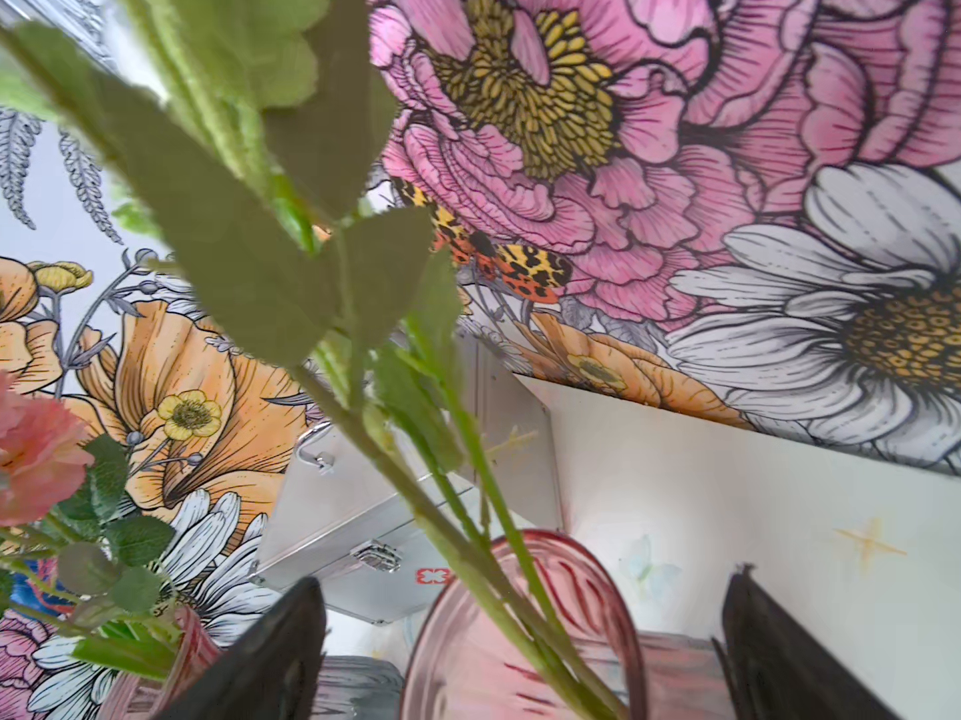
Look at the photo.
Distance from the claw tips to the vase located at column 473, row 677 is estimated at 11.2 cm.
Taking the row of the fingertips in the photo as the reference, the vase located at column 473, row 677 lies below it.
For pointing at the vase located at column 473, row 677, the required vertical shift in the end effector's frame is down.
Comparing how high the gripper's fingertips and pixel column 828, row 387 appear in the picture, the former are lower.
